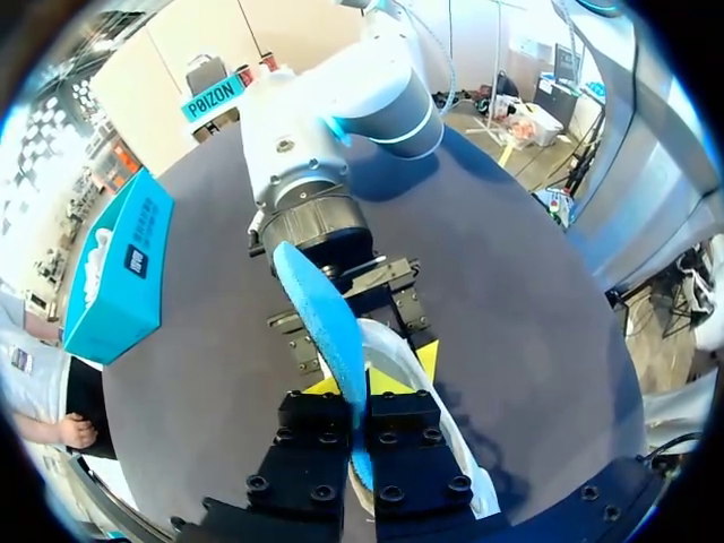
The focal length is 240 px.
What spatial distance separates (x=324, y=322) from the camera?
0.267 ft

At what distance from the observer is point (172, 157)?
1.453 metres

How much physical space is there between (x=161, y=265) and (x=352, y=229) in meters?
0.456

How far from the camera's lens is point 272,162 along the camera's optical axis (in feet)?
0.581

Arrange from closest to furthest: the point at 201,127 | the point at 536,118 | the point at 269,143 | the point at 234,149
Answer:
the point at 269,143, the point at 234,149, the point at 201,127, the point at 536,118

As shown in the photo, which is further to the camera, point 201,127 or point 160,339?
point 201,127

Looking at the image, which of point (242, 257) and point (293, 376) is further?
point (242, 257)

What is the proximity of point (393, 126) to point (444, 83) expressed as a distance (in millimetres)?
2397

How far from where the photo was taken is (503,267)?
0.251 metres

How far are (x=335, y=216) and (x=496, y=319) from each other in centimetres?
20.6

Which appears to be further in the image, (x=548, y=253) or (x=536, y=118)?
(x=536, y=118)

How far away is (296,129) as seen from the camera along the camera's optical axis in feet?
0.593

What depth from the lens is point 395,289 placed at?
0.185m

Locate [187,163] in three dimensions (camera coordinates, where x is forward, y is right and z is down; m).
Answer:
(0.559, -0.560, -0.368)

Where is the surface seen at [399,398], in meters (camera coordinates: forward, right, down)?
(0.085, 0.016, 0.048)

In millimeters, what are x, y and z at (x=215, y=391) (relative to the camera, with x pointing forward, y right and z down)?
(242, -187, 148)

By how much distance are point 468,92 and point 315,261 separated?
2758 mm

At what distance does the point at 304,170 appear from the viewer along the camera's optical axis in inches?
7.06

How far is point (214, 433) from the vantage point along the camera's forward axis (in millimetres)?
216

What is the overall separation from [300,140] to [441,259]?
0.653 feet

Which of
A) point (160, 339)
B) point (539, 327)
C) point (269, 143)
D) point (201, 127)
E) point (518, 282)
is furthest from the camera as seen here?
point (201, 127)

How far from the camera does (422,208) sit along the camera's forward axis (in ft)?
1.005

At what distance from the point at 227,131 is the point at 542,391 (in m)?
0.958
